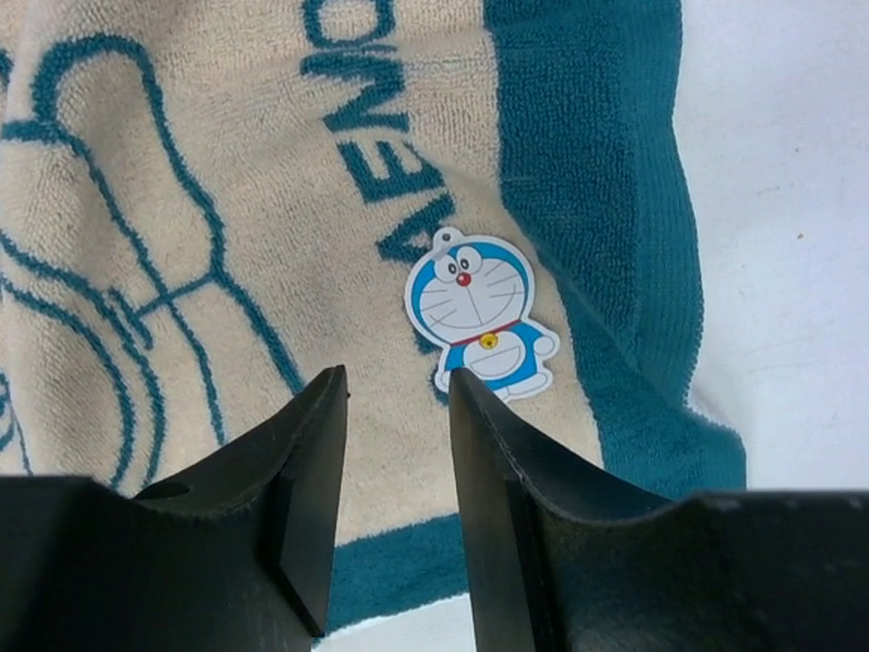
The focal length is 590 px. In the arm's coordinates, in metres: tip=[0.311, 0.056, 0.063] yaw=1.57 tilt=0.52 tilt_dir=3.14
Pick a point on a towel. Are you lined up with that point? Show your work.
Towel: at (196, 159)
Going straight down, the gripper lands at: (398, 309)
Error right in the image ≈ -0.061 m
Error up in the image ≈ 0.050 m
Image right, in the arm's axes = (cos(yaw), sin(yaw)) = (cos(1.57), sin(1.57)) = (0.001, 1.000)
Image up, in the arm's axes = (-sin(yaw), cos(yaw)) = (-1.000, 0.001)
Move = error right * image right + error up * image up = -0.061 * (0.001, 1.000) + 0.050 * (-1.000, 0.001) = (-0.050, -0.061) m
New position = tip + move = (0.311, 0.056) + (-0.050, -0.061) = (0.261, -0.005) m
Distance to move = sqrt((-0.050)^2 + (-0.061)^2) = 0.079 m
Lined up (within 0.02 m)? 0.079 >= 0.02, so no
